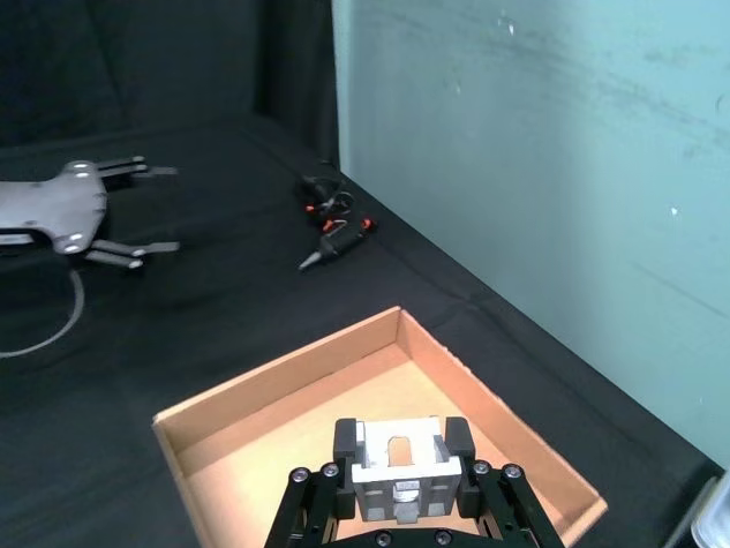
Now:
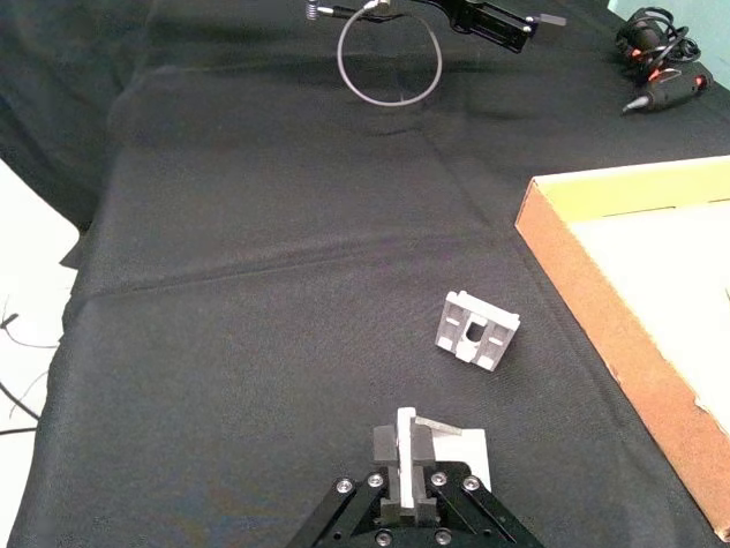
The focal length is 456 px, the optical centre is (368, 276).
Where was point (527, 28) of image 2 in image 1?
[135, 263]
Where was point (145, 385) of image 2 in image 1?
out of view
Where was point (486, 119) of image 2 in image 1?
[165, 313]
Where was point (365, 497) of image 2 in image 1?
on the gripper
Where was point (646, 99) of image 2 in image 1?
[318, 255]
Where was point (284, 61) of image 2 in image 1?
out of view
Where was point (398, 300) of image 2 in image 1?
out of view
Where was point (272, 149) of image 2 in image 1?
out of view
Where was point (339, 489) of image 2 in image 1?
out of view
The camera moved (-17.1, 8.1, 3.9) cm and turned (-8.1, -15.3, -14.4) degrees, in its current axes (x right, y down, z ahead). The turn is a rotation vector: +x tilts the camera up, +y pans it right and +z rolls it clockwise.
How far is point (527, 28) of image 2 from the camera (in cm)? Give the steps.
Same point in image 1: (135, 263)
Lens distortion: small
With the camera's turn undone = (135, 263) rotated by (8.1, 15.3, 14.4) degrees = (286, 163)
Parallax in x = 286 - 527 = -241 px
Pixels from centre = 286 - 368 = -82 px
Depth = (focal length × move right - pixels from centre × move ahead) / parallax = (456 × (-17.1) - (-82) × 3.9) / (-241) = (-7797.6 - (-319.8)) / (-241) = -7477.8 / (-241) = 31.0 cm
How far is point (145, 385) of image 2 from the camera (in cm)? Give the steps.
Same point in image 1: out of view, so can't triangulate
Estimated depth ≈ 22.0 cm
